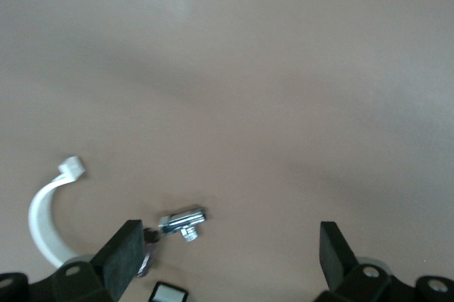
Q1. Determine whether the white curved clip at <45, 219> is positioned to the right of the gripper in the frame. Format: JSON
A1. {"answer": false}

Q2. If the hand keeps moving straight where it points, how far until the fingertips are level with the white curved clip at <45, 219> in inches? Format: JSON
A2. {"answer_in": 9.6}

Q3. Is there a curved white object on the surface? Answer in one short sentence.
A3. Yes, there is a curved white object on the surface.

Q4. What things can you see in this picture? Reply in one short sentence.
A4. I can see a white curved piece, a shiny metal fitting, a small dark-edged object with a pale face, and black gripper fingers on a plain pale surface.

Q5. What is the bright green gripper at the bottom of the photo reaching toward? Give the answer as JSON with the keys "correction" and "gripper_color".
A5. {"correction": "The gripper is not bright green, and it isn't clear what it is reaching for.", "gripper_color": "black"}

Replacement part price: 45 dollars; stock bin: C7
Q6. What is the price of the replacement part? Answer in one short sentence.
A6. The replacement part costs 45 dollars.

